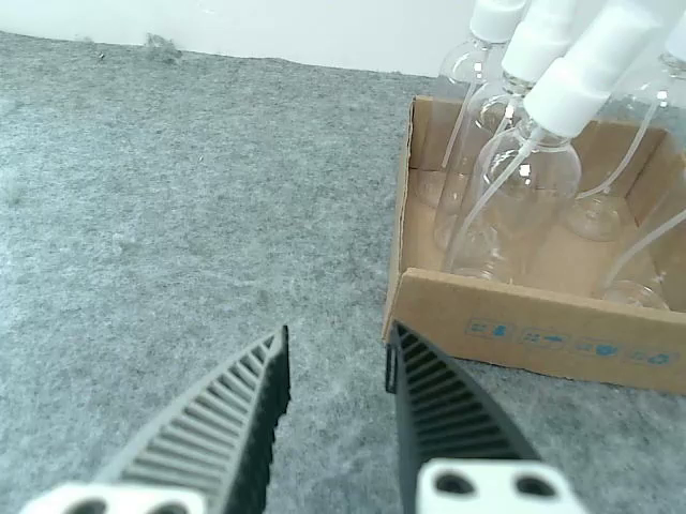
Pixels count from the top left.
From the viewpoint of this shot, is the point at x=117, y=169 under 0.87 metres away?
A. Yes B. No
A
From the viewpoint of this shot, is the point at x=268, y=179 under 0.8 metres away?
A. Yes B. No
A
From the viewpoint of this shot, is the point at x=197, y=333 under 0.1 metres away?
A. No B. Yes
A
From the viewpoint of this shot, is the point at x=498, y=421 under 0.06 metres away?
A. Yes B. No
B
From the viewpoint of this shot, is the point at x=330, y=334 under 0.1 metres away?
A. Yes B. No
B
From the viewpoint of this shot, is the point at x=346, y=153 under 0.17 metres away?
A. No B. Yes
A
